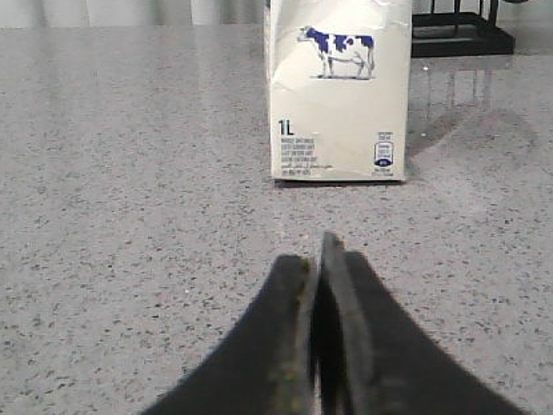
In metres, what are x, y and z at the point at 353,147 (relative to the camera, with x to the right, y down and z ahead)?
(0.041, -0.032, 0.343)

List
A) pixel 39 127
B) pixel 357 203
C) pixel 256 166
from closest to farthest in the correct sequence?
pixel 357 203 < pixel 256 166 < pixel 39 127

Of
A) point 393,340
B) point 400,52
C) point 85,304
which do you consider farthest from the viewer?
point 400,52

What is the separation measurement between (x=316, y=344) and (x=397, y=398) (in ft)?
0.121

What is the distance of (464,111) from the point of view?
453 millimetres

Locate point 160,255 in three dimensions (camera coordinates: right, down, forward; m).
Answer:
(-0.052, 0.021, 0.304)

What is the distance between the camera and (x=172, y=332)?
0.834 feet

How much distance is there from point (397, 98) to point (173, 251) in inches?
5.30

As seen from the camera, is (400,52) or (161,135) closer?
(400,52)

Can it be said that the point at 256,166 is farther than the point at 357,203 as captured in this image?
Yes

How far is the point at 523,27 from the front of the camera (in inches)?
26.53

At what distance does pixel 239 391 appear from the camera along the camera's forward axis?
74 millimetres

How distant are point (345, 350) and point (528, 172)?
30.4 cm

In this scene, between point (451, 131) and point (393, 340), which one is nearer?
point (393, 340)

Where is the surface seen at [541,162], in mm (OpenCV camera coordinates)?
(153, -26, 370)

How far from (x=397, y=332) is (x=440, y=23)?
0.645 metres

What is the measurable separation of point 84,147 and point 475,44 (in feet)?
1.175

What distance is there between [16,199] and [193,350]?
171 millimetres

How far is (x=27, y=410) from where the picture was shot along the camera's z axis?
22.5cm

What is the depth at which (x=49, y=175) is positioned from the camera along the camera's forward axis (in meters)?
0.390

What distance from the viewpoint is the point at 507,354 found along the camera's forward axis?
0.760ft

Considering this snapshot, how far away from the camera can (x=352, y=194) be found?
1.138ft

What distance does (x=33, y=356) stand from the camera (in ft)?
0.814
